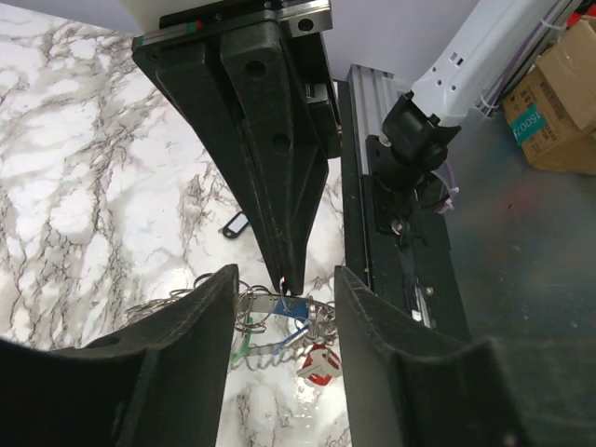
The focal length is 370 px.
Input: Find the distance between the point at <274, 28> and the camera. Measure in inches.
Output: 5.1
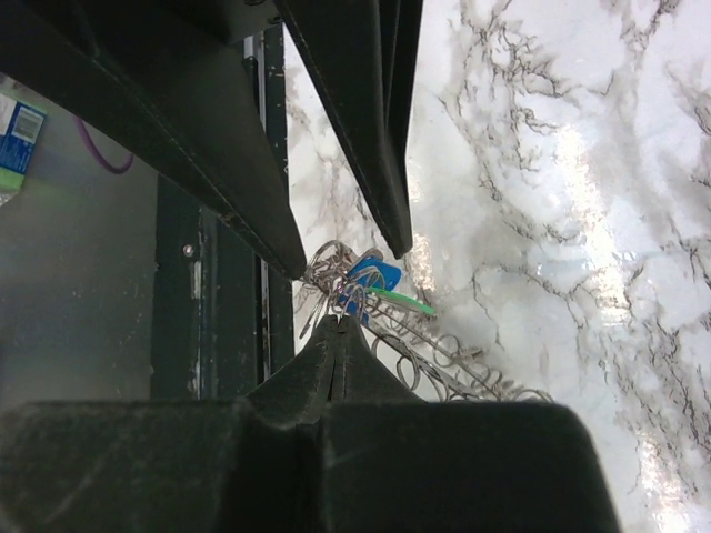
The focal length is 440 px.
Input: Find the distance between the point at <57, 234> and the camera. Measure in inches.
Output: 20.9
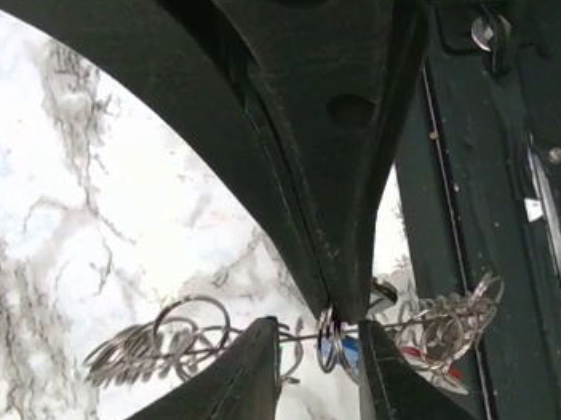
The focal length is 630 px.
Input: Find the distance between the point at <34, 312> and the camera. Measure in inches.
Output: 15.3
